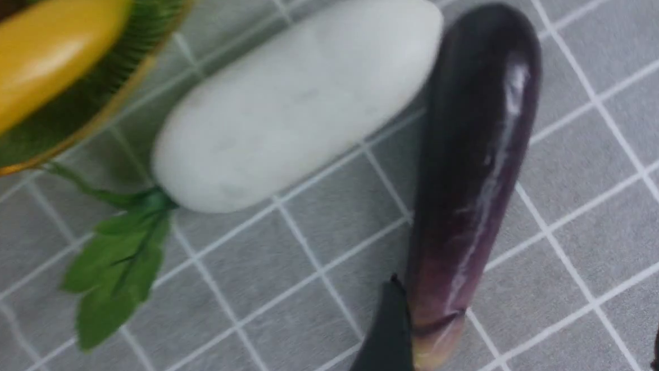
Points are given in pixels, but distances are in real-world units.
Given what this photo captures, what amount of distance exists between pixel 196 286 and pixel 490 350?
142 millimetres

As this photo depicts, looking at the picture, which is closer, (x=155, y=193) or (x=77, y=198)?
(x=155, y=193)

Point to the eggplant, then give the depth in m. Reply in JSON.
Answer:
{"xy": [475, 149], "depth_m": 0.198}

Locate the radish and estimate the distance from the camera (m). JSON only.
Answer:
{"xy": [298, 98], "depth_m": 0.195}

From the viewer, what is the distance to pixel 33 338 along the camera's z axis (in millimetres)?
261

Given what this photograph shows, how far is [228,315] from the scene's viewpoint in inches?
9.74

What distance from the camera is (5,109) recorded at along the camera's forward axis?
0.689ft

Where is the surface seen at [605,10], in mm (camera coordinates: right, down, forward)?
(121, -77, 226)

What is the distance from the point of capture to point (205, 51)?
0.823 feet

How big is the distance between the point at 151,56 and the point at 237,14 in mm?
53

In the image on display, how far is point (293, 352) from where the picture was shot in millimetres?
243

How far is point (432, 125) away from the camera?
0.680ft

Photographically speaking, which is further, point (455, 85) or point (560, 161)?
point (560, 161)

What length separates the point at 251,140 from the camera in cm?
19.5

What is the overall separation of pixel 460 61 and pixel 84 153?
186 millimetres

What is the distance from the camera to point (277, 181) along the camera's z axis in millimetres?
200

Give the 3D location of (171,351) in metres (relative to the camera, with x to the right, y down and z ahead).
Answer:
(-0.078, 0.082, 0.251)

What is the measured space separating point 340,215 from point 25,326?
17.2 centimetres

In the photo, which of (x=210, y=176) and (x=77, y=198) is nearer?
(x=210, y=176)
